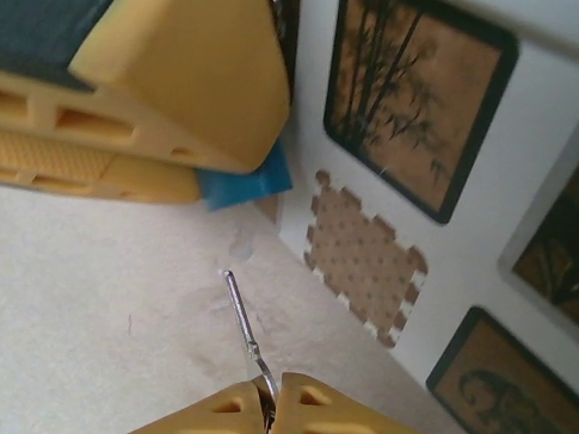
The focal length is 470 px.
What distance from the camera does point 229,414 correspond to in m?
0.07

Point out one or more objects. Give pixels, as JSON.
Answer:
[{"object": "key", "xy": [242, 322]}, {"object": "padlock", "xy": [277, 8]}]

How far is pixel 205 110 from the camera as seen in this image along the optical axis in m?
0.07

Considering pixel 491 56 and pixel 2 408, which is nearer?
pixel 491 56

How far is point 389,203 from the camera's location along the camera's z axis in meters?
0.08

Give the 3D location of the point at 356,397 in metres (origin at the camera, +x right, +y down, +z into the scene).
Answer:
(0.021, 0.056, 0.144)

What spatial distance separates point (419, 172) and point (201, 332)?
0.11 metres

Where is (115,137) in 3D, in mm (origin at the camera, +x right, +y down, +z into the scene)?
(-25, -11, 66)

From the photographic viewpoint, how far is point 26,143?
0.08 meters

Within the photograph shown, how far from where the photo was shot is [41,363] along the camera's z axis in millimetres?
155

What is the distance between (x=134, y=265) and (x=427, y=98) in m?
0.14

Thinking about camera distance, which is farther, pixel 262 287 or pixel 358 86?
pixel 262 287

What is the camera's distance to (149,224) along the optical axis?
7.20 inches

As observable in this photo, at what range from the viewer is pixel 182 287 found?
0.550 ft

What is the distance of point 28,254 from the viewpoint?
17.9 cm

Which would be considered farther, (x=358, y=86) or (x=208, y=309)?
(x=208, y=309)

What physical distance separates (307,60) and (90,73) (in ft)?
0.15

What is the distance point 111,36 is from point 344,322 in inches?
4.97
